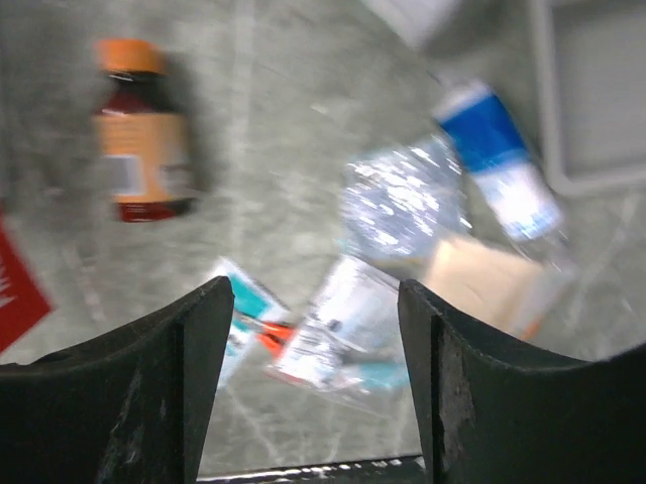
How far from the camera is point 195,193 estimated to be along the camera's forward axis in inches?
10.31

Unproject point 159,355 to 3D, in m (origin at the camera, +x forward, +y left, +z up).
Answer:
(0.088, 0.038, -0.026)

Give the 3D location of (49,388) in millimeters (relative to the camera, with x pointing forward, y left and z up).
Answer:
(54, 39, -21)

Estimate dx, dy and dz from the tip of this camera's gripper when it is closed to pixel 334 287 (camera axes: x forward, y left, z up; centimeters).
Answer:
(9.5, -0.6, -1.3)

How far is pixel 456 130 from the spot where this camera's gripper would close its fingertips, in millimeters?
107

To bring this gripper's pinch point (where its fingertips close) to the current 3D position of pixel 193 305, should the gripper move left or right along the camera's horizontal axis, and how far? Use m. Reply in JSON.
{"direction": "left", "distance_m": 0.037}

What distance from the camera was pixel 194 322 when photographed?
11.0 centimetres

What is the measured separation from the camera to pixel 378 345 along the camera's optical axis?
25.9 cm

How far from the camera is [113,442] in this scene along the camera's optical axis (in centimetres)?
6.9

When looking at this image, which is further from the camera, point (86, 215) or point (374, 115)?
point (86, 215)

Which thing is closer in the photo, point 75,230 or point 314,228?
point 314,228

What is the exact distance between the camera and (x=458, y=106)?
19.3 cm

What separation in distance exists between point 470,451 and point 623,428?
0.040 meters

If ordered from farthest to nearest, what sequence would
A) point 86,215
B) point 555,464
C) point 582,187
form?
point 86,215
point 582,187
point 555,464

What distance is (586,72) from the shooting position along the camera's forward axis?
20.2cm

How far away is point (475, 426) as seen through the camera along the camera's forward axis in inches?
2.78

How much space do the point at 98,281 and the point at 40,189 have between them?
0.254 ft

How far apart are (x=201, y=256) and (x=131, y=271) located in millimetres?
59

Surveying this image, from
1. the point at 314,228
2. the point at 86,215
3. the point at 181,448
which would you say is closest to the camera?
the point at 181,448

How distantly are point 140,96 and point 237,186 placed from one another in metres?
0.074

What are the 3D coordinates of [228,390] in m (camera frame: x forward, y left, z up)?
(0.302, 0.078, -0.116)

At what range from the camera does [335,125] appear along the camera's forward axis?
0.234 metres

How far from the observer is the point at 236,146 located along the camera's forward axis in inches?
9.78

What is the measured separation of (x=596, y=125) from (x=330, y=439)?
0.883ft

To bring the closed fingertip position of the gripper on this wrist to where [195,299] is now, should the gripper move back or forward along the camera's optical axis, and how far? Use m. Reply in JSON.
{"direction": "back", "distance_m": 0.029}

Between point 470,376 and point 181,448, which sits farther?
point 181,448

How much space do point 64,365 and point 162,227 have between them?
21.7 cm
